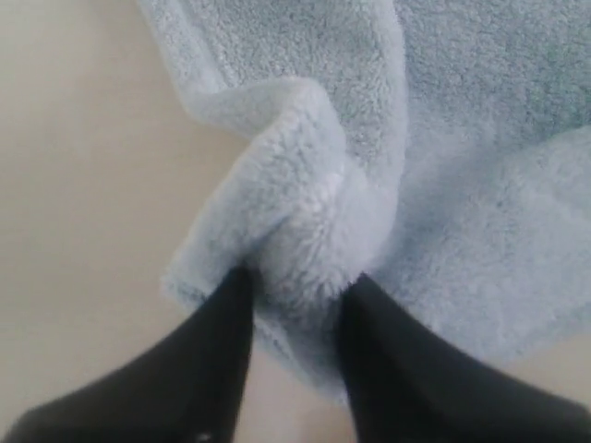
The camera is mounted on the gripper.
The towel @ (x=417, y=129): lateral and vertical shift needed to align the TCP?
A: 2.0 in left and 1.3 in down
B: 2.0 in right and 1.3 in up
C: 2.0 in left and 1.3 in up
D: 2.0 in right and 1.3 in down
B
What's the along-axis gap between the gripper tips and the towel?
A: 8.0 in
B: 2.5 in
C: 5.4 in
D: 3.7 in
D
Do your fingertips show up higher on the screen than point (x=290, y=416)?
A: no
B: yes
B
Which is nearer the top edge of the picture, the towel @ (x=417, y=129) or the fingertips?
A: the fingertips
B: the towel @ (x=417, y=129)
B
